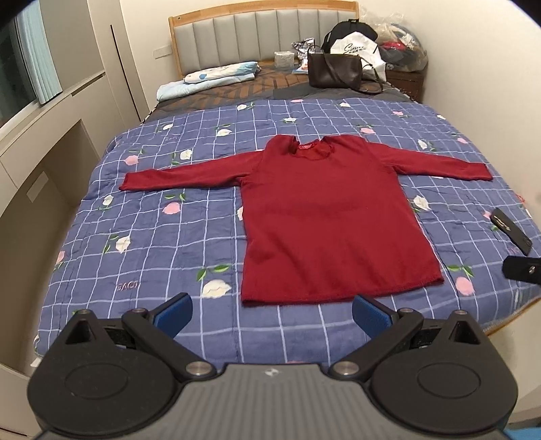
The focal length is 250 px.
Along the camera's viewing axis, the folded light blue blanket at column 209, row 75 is 1.286 metres out.
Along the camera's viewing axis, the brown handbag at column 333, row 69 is 1.072 metres out.
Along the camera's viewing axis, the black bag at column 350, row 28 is 1.231 metres out.
